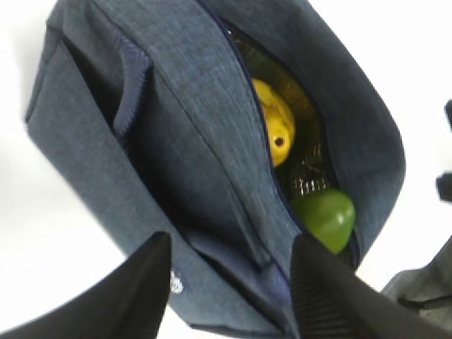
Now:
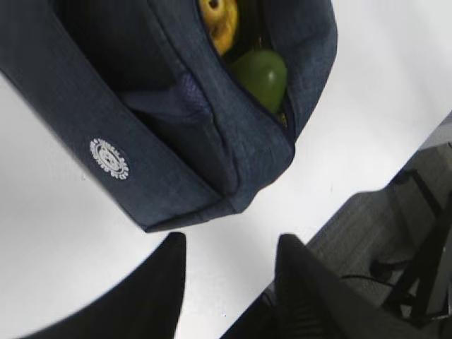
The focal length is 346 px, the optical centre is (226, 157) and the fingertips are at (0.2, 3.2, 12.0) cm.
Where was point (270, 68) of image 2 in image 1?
[338, 212]
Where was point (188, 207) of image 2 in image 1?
[241, 327]
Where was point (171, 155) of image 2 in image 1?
[232, 292]
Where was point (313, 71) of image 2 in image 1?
[381, 206]
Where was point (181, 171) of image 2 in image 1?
[242, 307]
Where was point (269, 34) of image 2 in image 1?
[332, 165]
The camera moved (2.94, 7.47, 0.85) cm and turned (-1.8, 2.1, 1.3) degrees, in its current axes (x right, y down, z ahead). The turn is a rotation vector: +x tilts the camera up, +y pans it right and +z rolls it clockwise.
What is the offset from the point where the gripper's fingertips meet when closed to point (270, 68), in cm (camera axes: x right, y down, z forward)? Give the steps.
Match in image 1: (338, 212)
Lens distortion: small
Without the rotation = (338, 212) rotated by (1.8, -2.1, -1.3) degrees = (325, 198)
Disparity in y = 198 - 68 = 130 px
Pixels from centre = 198 - 157 = 41 px
Depth = (focal length * move down - pixels from centre * move ahead) / disparity = (346 * 7.47 - 41 * 0.85) / 130 = (2584.62 - 34.85) / 130 = 2549.77 / 130 = 19.6 cm
Right of the camera = (x - centre x) * depth / focal length = (270 - 226) * 19.6 / 346 = 2.5 cm
Down from the camera = (y - centre y) * depth / focal length = (68 - 157) * 19.6 / 346 = -5.0 cm
From the fingertips = (right, down, depth) - fingertips = (2.5, -5.0, 19.6) - (0.2, 3.2, 12.0) = (2.3, -8.2, 7.6) cm
Between the fingers? no
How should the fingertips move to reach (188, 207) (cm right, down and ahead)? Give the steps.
Match in image 1: (241, 327)
Lens distortion: small
Without the rotation = (241, 327) rotated by (1.8, -2.1, -1.3) degrees = (232, 313)
Disparity in y = 313 - 207 = 106 px
Pixels from centre = 313 - 157 = 156 px
Depth = (focal length * move down - pixels from centre * move ahead) / disparity = (346 * 7.47 - 156 * 0.85) / 106 = (2584.62 - 132.6) / 106 = 2452.02 / 106 = 23.1 cm
Right of the camera = (x - centre x) * depth / focal length = (188 - 226) * 23.1 / 346 = -2.5 cm
Down from the camera = (y - centre y) * depth / focal length = (207 - 157) * 23.1 / 346 = 3.3 cm
From the fingertips = (right, down, depth) - fingertips = (-2.5, 3.3, 23.1) - (0.2, 3.2, 12.0) = (-2.7, 0.1, 11.1) cm
Between the fingers? no
